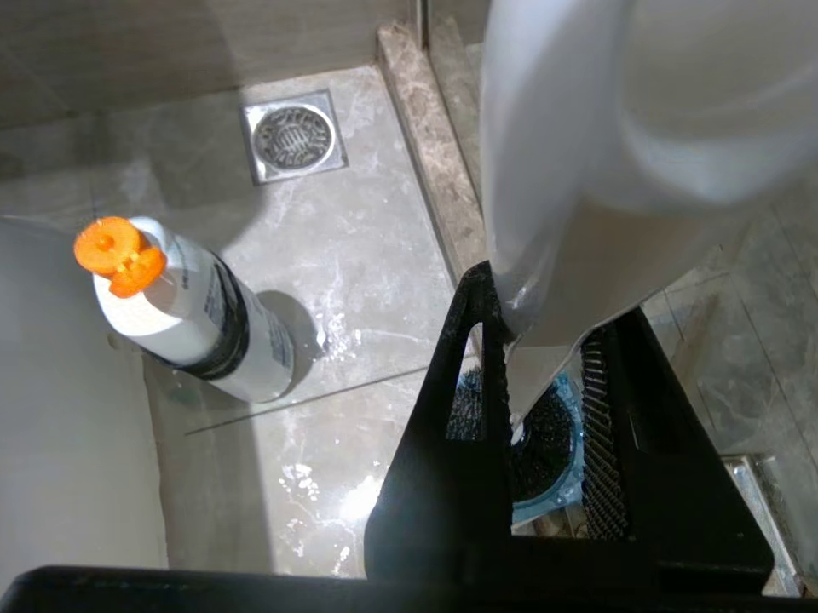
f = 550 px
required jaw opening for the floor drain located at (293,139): 9.8 cm
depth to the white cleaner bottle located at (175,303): 30.3 cm
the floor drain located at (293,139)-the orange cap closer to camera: the orange cap
